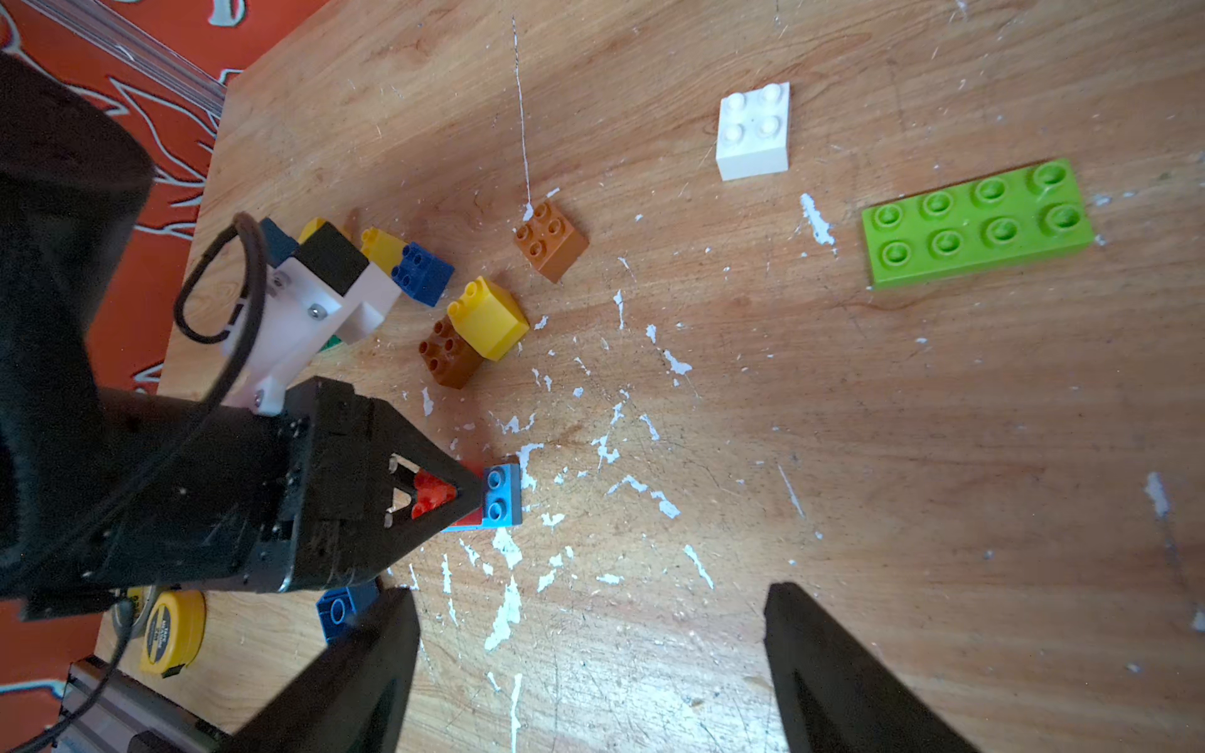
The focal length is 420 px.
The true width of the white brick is 3.2 cm.
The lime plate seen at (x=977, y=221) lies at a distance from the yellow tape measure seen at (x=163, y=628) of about 60.7 cm.
